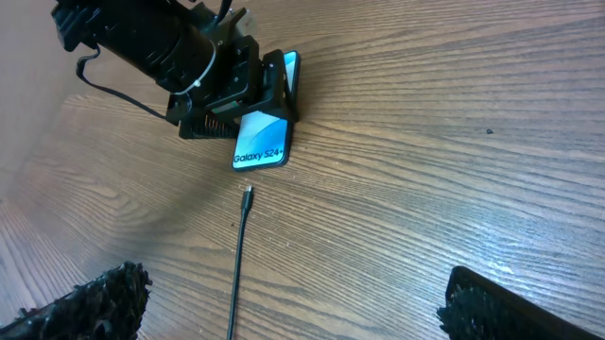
Would the gripper still be short of the phone after advancing 0.6 meters in the direction it points?
[1] Yes
[2] No

[2]

gripper has to go left to reach the phone?
[1] Yes
[2] No

[1]

